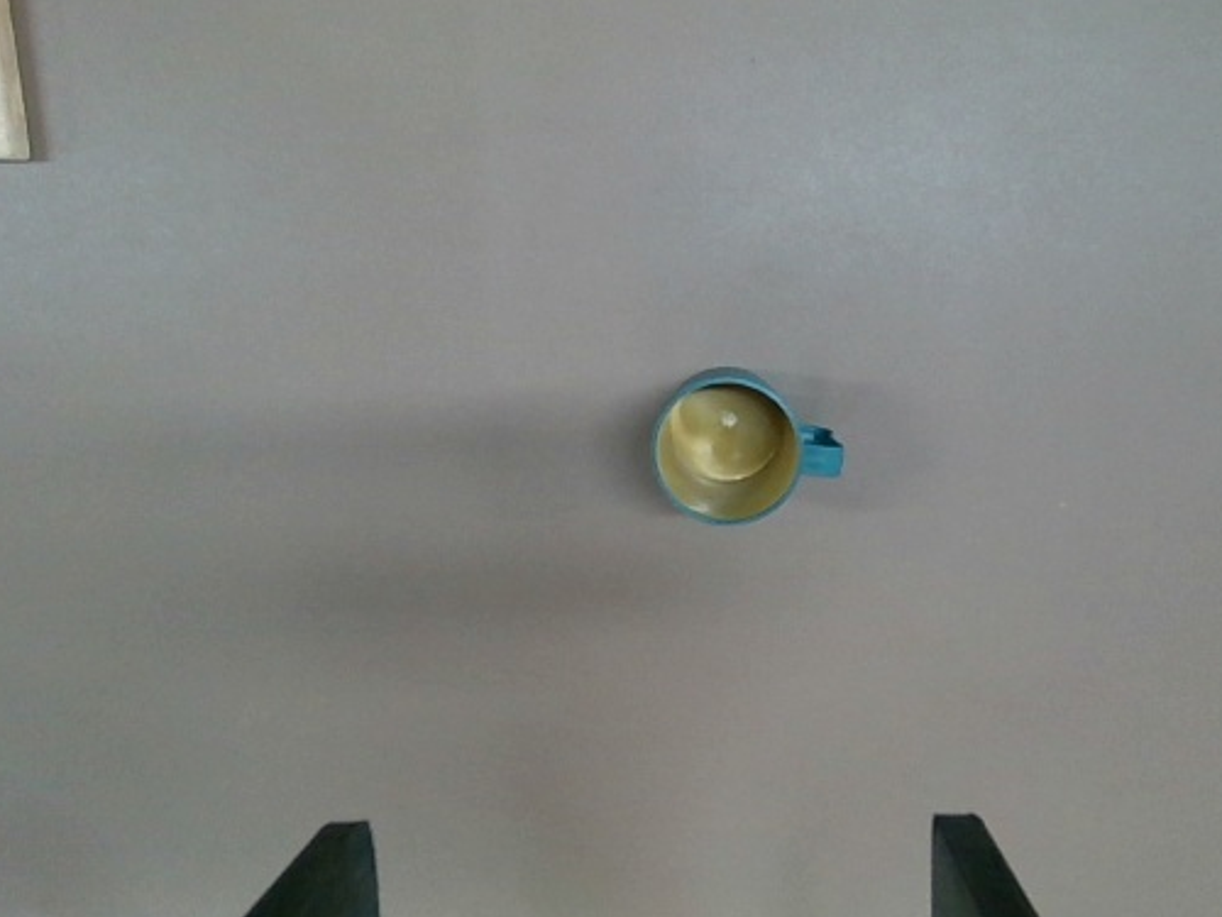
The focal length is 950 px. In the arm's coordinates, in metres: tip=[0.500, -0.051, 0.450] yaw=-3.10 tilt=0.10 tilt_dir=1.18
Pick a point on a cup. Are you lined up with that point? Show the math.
Cup: pixel (736, 451)
Going straight down, the gripper lands at: (722, 441)
Offset right in the image ≈ 0.009 m
Offset up in the image ≈ -0.006 m
Image right, in the arm's axes = (cos(yaw), sin(yaw)) = (cos(-3.10), sin(-3.10)) = (-0.999, -0.042)
Image up, in the arm's axes = (-sin(yaw), cos(yaw)) = (0.042, -0.999)
Move = offset right × image right + offset up × image up = 0.009 × (-0.999, -0.042) + (-0.006) × (0.042, -0.999) = (-0.009, 0.006) m
New position = tip + move = (0.500, -0.051) + (-0.009, 0.006) = (0.491, -0.045) m
Distance to move = √((-0.009)² + 0.006²) = 0.011 m
Lined up (within 0.02 m)? 0.011 < 0.02, so yes
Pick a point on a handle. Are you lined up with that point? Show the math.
Handle: pixel (822, 451)
Going straight down, the gripper lands at: (722, 441)
Offset right in the image ≈ 0.060 m
Offset up in the image ≈ -0.001 m
Image right, in the arm's axes = (cos(yaw), sin(yaw)) = (cos(-3.10), sin(-3.10)) = (-0.999, -0.042)
Image up, in the arm's axes = (-sin(yaw), cos(yaw)) = (0.042, -0.999)
Move = offset right × image right + offset up × image up = 0.060 × (-0.999, -0.042) + (-0.001) × (0.042, -0.999) = (-0.060, -0.002) m
New position = tip + move = (0.500, -0.051) + (-0.060, -0.002) = (0.440, -0.053) m
Distance to move = √((-0.060)² + (-0.002)²) = 0.060 m
Lined up (within 0.02 m)? 0.060 ≥ 0.02, so no
